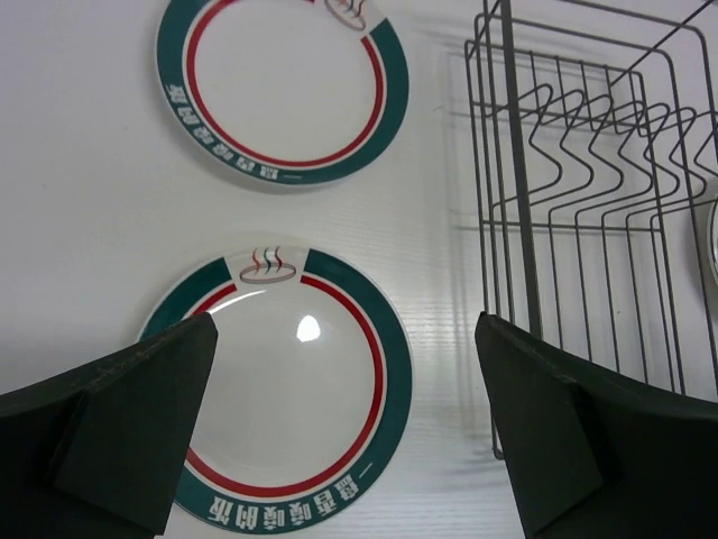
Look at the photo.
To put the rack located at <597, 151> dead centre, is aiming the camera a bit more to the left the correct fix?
No
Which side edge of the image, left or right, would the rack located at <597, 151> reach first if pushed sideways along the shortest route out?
Right
